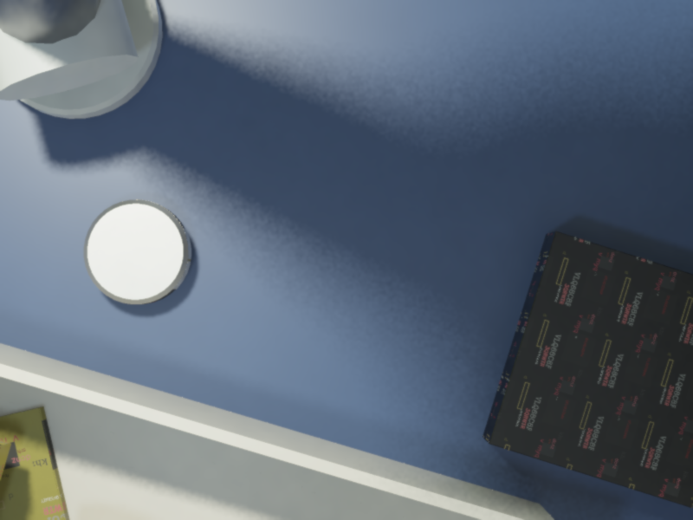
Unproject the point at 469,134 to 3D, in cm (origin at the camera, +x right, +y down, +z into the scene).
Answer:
(10.2, -10.4, 141.0)

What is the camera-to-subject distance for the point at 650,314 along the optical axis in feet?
4.39

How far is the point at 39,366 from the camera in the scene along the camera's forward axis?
1.31 meters

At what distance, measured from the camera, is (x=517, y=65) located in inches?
55.57

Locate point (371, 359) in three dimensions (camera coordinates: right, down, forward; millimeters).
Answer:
(20, 82, 1406)

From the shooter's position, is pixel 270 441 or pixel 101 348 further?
pixel 101 348

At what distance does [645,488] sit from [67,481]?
18.49 inches

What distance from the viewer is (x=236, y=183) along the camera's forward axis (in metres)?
1.41

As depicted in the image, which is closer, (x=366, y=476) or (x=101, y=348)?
(x=366, y=476)

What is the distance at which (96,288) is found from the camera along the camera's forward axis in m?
1.41

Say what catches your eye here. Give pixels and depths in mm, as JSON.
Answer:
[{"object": "can", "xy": [137, 252], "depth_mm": 1373}]

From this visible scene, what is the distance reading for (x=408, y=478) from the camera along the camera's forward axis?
4.210 ft

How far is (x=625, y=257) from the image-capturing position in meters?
1.34

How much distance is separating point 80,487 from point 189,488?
0.09 metres

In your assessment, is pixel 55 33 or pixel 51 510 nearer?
pixel 55 33

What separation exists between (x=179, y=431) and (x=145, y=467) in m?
0.04

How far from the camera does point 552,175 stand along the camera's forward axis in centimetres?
140.9

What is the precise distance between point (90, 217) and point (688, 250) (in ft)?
1.63
